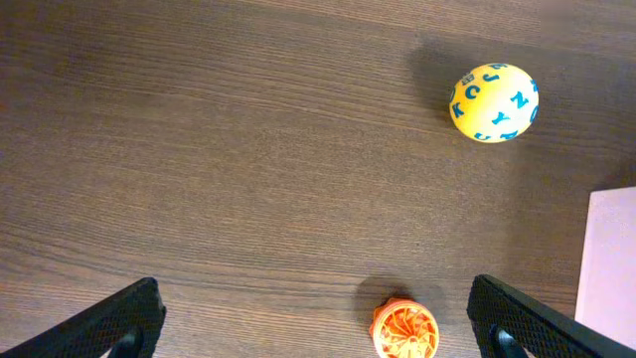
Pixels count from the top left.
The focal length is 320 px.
gripper-frame vertical shift to the orange toy at <404, 331>:
0.142 meters down.
TCP centering move for the yellow ball at <493, 105>:
0.134 meters right and 0.015 meters up.
the orange toy at <404, 331> L/R of the gripper:
Right.
the orange toy at <404, 331> range from camera:
0.247 meters.
